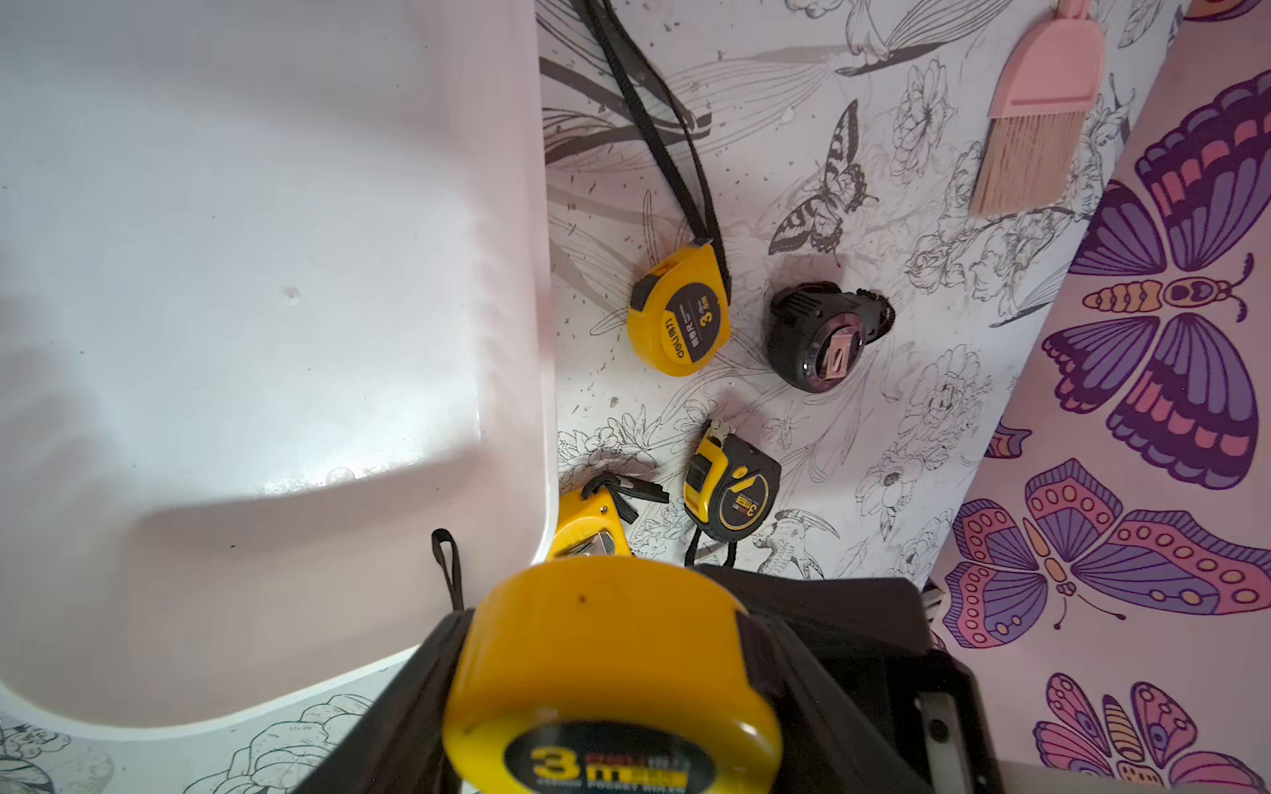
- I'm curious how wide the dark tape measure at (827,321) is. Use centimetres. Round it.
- The dark tape measure at (827,321): about 6 centimetres.
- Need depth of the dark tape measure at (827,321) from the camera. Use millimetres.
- The dark tape measure at (827,321) sits about 256 millimetres away.
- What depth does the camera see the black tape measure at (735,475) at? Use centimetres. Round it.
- It's 27 centimetres away.
